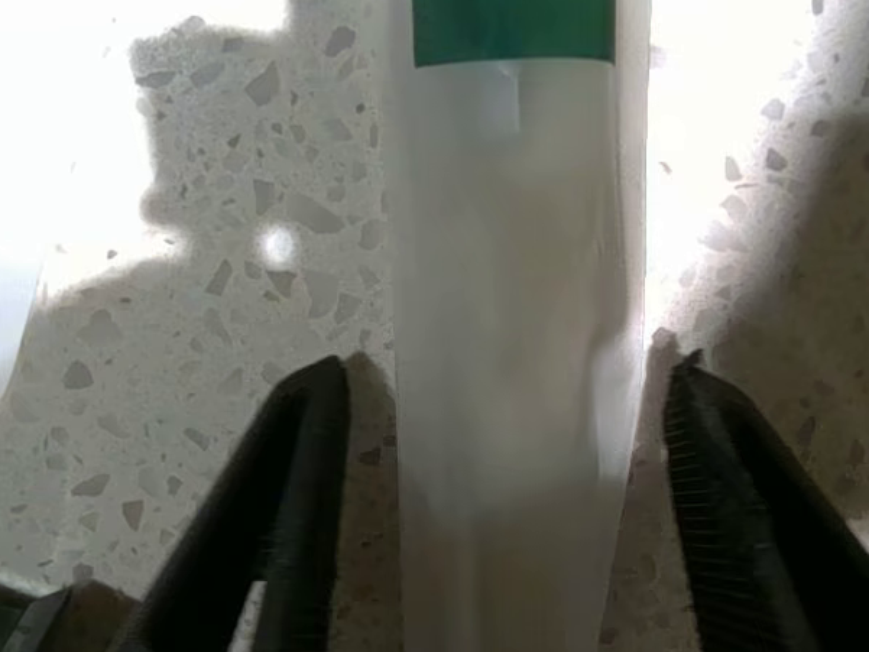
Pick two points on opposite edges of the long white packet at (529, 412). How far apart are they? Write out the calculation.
Real size ~ 3.2 cm
Endpoints: (396, 414), (635, 412)
Apparent size = sqrt((635 - 396)**2 + (414 - 412)**2) = 239 px
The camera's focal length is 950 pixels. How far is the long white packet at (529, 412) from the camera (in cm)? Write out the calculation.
Distance from the camera = focal length * real size / apparent size = 950 * 3.2 / 239 = 12.7 cm
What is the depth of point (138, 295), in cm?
12.7
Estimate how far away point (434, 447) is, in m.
0.123
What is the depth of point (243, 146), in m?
0.122
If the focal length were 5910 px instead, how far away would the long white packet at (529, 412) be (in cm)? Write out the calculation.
Distance from the camera = focal length * real size / apparent size = 5910 * 3.2 / 239 = 79.1 cm
